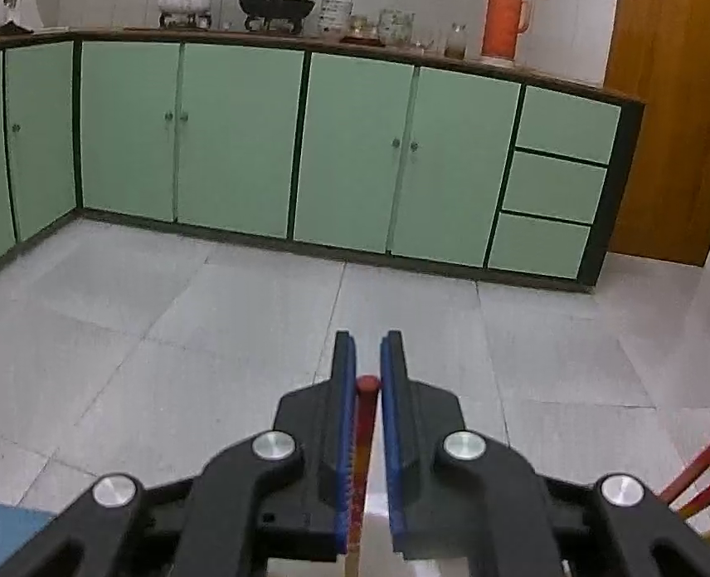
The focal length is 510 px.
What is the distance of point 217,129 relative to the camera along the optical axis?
1.724 m

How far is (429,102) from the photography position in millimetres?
1605

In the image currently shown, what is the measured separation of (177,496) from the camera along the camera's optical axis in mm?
78

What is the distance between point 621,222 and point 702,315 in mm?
684

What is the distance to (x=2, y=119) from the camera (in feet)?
4.299

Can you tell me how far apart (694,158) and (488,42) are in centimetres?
139.1

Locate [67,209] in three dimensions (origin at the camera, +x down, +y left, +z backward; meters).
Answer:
(-0.291, 1.180, -1.837)

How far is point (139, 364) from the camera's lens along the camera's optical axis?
1.237m

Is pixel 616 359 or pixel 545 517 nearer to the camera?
pixel 545 517

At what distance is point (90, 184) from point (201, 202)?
517 mm

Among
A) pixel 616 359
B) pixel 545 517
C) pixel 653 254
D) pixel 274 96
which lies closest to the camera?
pixel 545 517

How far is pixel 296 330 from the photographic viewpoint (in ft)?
4.863

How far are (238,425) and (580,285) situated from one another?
55.42 inches

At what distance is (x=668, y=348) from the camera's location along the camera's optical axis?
62.35 inches

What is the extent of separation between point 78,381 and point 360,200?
1125 mm

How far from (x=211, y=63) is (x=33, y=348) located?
1111mm

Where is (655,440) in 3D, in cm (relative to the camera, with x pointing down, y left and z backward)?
(43.7, -80.5, -117.2)

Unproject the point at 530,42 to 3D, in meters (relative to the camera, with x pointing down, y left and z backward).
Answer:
(-1.055, -0.770, -1.945)

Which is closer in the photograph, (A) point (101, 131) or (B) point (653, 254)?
(A) point (101, 131)

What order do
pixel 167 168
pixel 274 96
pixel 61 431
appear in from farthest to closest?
pixel 167 168, pixel 274 96, pixel 61 431

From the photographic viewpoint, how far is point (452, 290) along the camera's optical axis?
181.6cm

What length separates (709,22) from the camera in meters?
1.761

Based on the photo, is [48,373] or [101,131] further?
[101,131]
